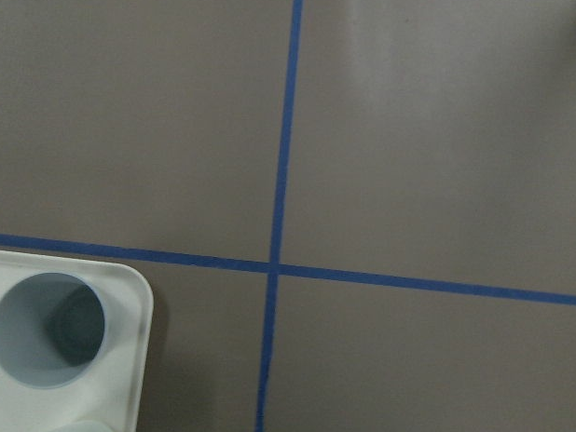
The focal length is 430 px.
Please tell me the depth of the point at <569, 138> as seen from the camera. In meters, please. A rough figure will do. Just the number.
0.46

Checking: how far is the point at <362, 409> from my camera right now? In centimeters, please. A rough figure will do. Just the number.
38

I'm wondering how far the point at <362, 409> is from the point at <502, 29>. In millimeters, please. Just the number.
426

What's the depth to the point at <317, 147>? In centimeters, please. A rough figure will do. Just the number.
43

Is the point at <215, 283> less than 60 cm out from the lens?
yes

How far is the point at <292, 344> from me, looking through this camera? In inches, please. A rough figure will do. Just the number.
15

